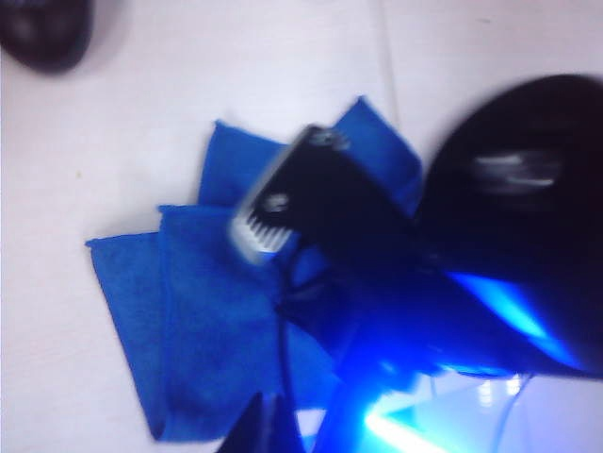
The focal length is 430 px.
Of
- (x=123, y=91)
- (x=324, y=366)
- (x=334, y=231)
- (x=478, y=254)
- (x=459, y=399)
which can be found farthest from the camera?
(x=459, y=399)

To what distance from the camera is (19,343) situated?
24.1cm

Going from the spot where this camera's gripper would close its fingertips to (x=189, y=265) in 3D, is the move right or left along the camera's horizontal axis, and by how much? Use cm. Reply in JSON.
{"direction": "left", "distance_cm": 6.4}

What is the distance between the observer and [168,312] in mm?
262

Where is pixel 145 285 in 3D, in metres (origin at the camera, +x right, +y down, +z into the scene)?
(-0.099, 0.035, 0.259)

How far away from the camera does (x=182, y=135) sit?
277 mm

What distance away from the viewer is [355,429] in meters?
0.199

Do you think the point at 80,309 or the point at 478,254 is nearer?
the point at 478,254

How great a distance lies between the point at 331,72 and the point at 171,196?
146mm

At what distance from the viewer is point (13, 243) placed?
24.3 cm

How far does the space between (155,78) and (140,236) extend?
101 millimetres

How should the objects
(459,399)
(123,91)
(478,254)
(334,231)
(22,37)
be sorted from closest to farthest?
(478,254) < (334,231) < (22,37) < (123,91) < (459,399)

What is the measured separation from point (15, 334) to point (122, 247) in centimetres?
7.4

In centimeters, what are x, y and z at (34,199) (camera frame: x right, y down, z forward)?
(-15.9, -1.6, 24.8)

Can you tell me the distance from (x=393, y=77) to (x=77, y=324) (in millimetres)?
275

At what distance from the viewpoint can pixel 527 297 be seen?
0.376 ft

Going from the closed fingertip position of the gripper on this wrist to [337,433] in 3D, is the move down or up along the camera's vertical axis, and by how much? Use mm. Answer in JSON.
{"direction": "down", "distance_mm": 56}

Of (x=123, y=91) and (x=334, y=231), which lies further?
(x=123, y=91)

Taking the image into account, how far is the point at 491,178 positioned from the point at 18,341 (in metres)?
0.259

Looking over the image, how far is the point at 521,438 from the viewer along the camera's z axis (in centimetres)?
35.8

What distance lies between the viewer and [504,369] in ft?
0.541

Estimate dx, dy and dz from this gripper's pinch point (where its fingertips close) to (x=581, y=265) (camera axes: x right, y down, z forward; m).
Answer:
(0.074, -0.029, 0.008)

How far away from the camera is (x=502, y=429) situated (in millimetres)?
352

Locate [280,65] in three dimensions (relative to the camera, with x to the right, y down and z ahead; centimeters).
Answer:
(-2.1, -11.4, 30.1)

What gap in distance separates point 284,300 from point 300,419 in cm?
8.7

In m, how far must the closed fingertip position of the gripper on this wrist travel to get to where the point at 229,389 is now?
0.197

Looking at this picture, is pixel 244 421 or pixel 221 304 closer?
pixel 244 421
